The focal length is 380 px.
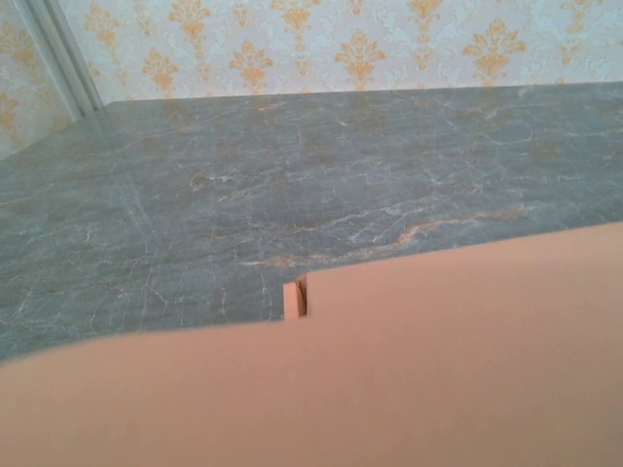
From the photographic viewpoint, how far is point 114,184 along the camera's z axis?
34.1 cm

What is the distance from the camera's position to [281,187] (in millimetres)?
297

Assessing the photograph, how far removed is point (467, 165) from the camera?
28.7cm

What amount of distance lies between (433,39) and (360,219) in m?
0.280

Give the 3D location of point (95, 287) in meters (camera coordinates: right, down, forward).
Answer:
(-0.127, 0.032, 0.229)

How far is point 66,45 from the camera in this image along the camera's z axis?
0.543 m

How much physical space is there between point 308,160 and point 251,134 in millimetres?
93

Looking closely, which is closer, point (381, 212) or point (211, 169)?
point (381, 212)

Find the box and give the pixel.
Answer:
[389, 379]

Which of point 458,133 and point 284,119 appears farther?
point 284,119

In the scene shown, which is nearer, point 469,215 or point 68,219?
point 469,215

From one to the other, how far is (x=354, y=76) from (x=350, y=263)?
32.2cm

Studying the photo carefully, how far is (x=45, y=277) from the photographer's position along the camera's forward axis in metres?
0.243

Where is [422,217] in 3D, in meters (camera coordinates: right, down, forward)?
(0.074, -0.011, 0.242)

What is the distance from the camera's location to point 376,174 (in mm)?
294

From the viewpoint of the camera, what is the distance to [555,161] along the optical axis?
0.276 metres

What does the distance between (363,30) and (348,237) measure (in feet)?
0.999

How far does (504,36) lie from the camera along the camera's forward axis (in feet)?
1.289
